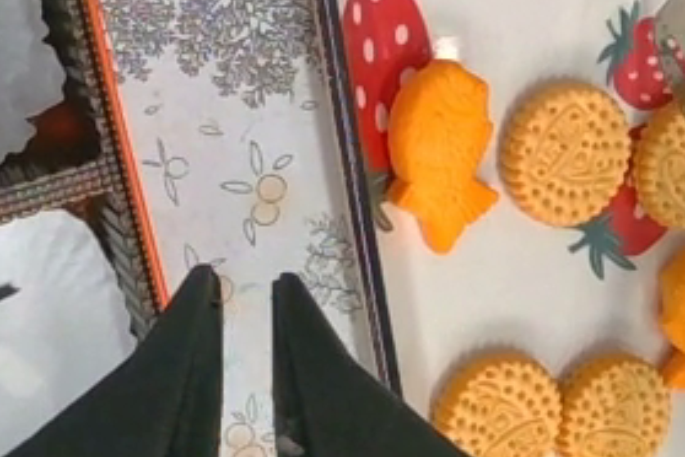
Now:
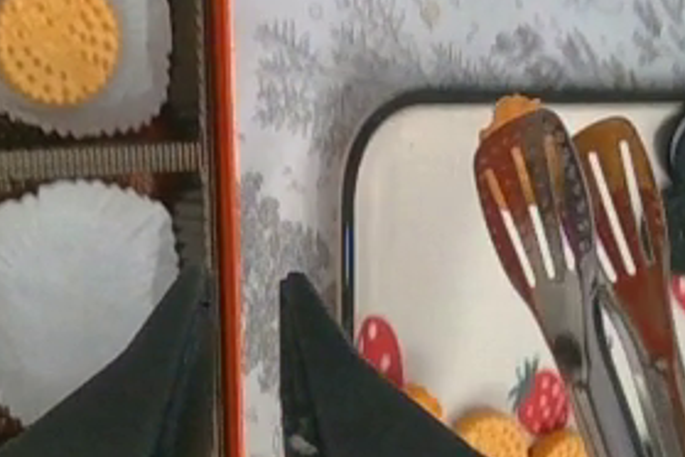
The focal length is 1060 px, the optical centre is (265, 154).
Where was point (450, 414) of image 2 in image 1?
[501, 104]
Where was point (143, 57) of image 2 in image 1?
out of view
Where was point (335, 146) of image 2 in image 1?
out of view
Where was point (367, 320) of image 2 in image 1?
out of view
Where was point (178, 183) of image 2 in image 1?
out of view
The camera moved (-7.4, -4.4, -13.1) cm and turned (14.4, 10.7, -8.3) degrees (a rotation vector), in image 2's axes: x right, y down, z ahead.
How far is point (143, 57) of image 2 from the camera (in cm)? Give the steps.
In image 1: out of view, so can't triangulate
Depth by eye ≈ 39.9 cm
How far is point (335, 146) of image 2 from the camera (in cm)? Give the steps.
In image 1: out of view, so can't triangulate
Depth by eye ≈ 45.6 cm
